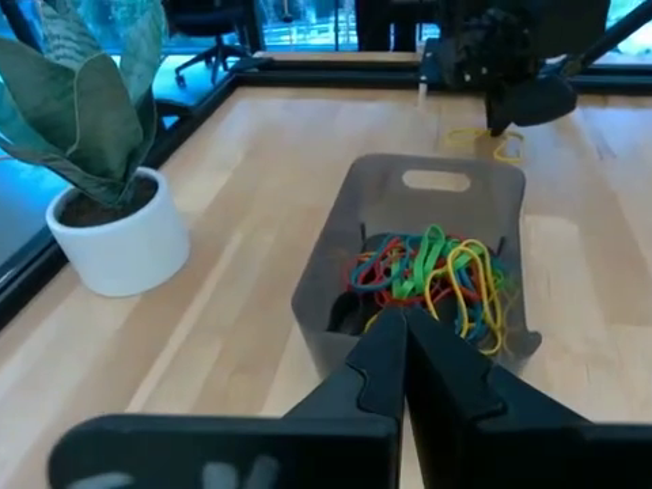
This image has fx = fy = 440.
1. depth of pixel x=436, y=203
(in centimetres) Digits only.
39.1
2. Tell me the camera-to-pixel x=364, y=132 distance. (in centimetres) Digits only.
58.4
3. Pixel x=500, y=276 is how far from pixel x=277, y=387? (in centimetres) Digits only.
18.9
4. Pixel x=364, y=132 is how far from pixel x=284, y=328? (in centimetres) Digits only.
33.1
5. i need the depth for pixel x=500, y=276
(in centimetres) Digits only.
33.9
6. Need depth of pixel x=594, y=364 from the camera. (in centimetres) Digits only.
29.4
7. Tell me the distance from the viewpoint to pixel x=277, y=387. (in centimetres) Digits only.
30.6
